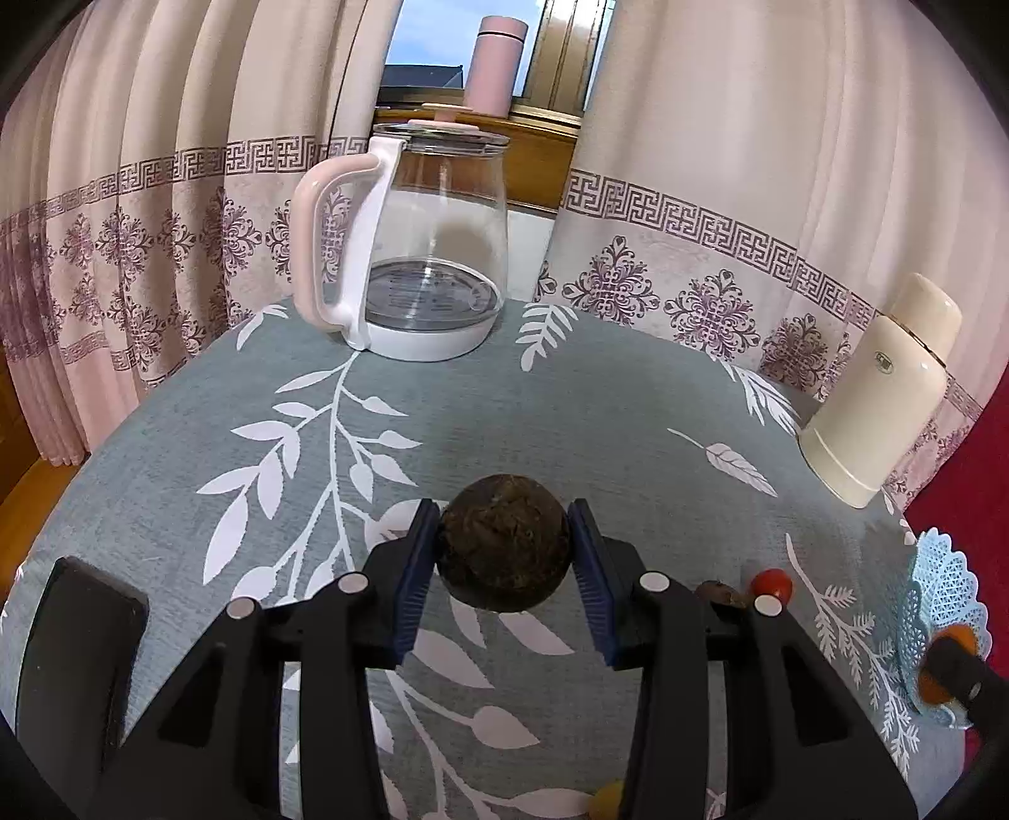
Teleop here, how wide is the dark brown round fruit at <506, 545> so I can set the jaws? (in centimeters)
Around 3.7 centimeters
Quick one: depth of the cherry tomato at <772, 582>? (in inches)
Around 6.7 inches
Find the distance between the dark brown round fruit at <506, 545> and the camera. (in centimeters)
Around 10.1 centimeters
